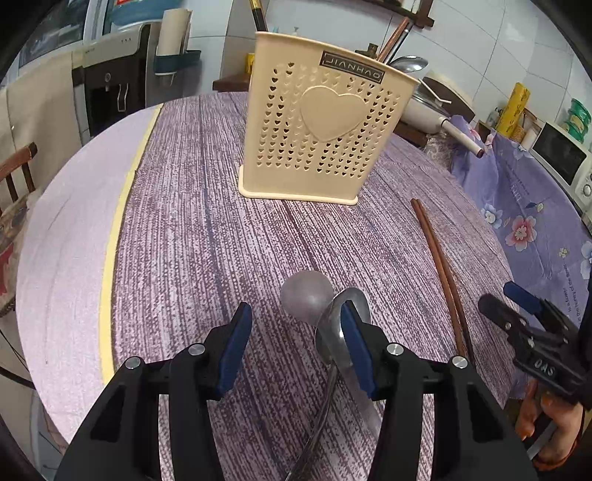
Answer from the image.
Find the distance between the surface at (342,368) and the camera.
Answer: around 122 millimeters
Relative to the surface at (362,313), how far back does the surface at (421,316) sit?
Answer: around 32 millimeters
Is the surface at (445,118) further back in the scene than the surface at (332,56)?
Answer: yes
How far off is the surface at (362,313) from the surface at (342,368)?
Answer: around 38 millimeters
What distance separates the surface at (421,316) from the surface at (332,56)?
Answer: around 221 millimeters
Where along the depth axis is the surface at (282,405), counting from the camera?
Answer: around 111 millimeters
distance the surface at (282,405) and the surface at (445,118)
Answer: around 888 millimeters
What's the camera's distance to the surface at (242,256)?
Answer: around 173 millimeters
